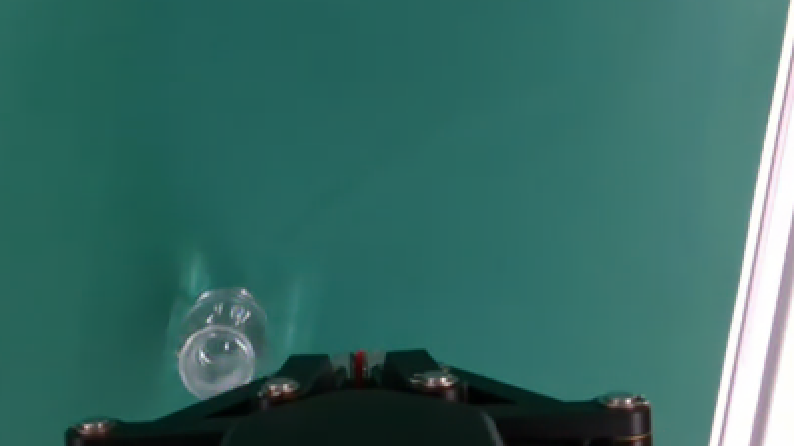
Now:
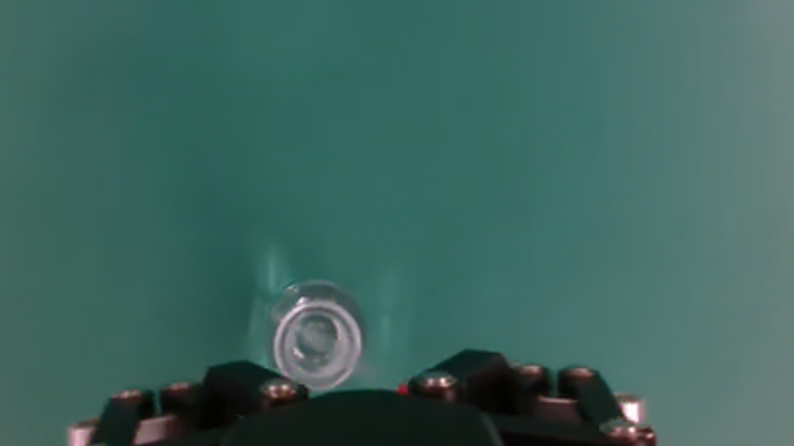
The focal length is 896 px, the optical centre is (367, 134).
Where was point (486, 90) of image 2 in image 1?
[402, 123]
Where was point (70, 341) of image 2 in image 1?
[3, 325]
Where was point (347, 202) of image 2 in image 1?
[265, 216]
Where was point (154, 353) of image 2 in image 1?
[79, 341]
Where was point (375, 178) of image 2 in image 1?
[293, 196]
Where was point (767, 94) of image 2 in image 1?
[656, 145]
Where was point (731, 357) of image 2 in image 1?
[597, 376]
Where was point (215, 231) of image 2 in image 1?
[142, 235]
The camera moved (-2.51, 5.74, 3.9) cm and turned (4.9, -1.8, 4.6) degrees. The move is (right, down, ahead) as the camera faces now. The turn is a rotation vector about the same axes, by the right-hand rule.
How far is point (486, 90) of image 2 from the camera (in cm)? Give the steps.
Match in image 1: (402, 123)
Lens distortion: small
Corrected for the turn = (402, 123) rotated by (-4.9, 1.8, -4.6) degrees = (432, 196)
Shift in y = 196 - 90 = 106 px
Pixels from centre = 196 - 134 = 62 px
Depth = (focal length · move down - pixels from centre · move ahead) / shift = (896 · 5.74 - 62 · 3.9) / 106 = (5143.04 - 241.8) / 106 = 4901.24 / 106 = 46.2 cm
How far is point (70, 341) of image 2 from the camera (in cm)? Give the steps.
Match in image 1: (3, 325)
Lens distortion: small
Corrected for the turn = (3, 325) rotated by (-4.9, 1.8, -4.6) degrees = (47, 432)
Shift in y = 432 - 341 = 91 px
Pixels from centre = 432 - 134 = 298 px
Depth = (focal length · move down - pixels from centre · move ahead) / shift = (896 · 5.74 - 298 · 3.9) / 91 = (5143.04 - 1162.2) / 91 = 3980.84 / 91 = 43.7 cm
